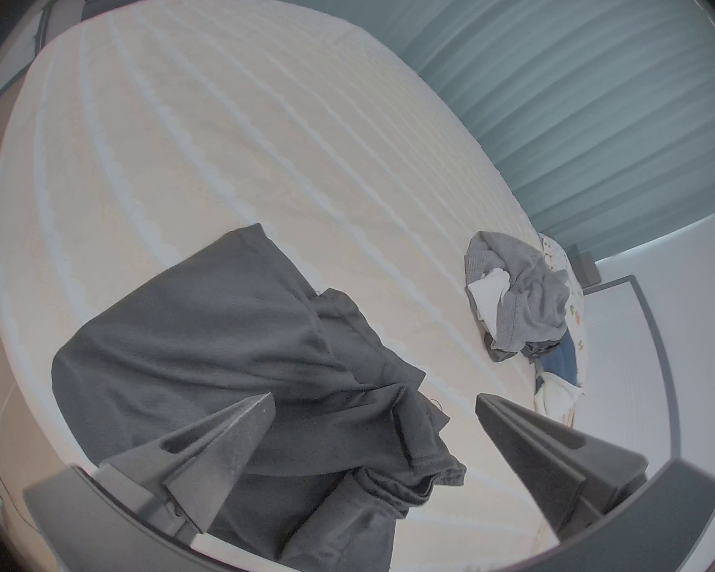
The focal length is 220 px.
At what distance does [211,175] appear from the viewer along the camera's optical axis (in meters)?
0.17

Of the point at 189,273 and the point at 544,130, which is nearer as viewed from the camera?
the point at 189,273

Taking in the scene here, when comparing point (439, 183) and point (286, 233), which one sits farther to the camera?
point (439, 183)

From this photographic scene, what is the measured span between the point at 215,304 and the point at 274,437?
98mm

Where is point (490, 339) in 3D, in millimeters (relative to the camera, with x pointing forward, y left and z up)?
(311, -216, -86)

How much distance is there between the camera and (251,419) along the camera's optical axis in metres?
0.07

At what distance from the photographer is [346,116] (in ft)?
1.04

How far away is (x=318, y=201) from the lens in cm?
22.8

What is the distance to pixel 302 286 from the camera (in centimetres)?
17.8

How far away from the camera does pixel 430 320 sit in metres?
0.26

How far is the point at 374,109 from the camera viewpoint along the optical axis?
380 millimetres

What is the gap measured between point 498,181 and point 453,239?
2.401 feet

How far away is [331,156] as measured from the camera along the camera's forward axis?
26.2 cm

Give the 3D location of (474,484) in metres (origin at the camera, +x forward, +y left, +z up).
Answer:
(0.219, -0.166, -0.290)

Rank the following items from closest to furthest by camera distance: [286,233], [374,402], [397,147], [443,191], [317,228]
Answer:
[374,402] → [286,233] → [317,228] → [397,147] → [443,191]

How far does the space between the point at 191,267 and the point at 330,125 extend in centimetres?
28.2

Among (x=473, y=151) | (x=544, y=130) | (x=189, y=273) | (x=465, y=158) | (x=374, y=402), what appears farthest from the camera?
(x=544, y=130)

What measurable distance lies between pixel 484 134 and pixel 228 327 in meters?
1.55

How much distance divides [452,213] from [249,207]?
357mm

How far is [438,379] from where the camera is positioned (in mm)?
241

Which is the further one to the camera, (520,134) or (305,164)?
(520,134)

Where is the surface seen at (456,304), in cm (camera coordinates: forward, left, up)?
(30.5, -14.8, -2.7)

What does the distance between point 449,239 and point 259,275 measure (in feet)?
1.01
